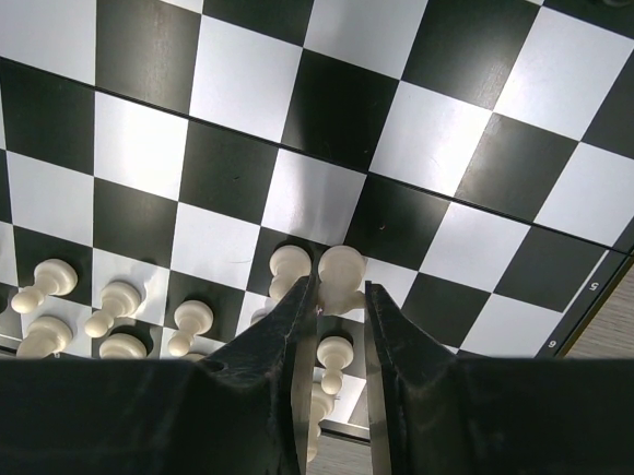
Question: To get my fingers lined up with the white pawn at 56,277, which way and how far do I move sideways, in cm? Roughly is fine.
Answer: 11 cm left

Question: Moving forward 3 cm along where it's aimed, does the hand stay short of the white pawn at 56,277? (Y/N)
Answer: N

